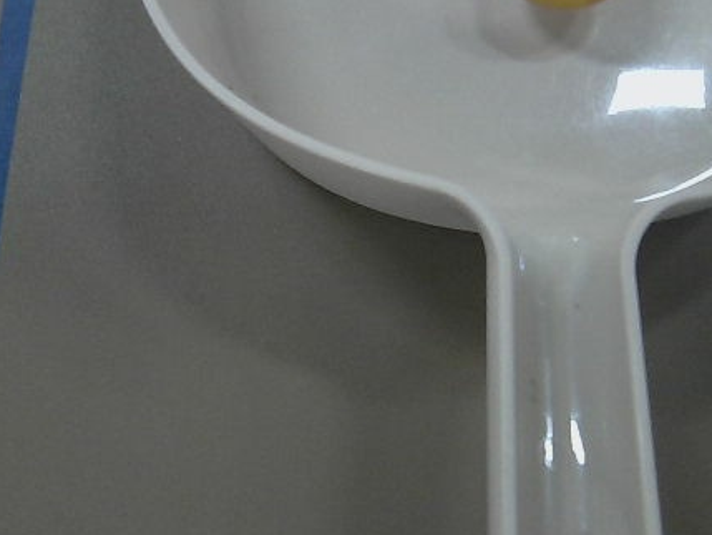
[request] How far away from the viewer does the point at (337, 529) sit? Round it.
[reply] Around 0.21 m
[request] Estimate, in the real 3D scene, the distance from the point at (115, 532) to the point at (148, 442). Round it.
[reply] Around 0.03 m
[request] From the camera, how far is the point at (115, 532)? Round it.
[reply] Around 0.22 m
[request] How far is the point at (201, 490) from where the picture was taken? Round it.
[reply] Around 0.22 m
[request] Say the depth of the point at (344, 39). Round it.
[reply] Around 0.24 m
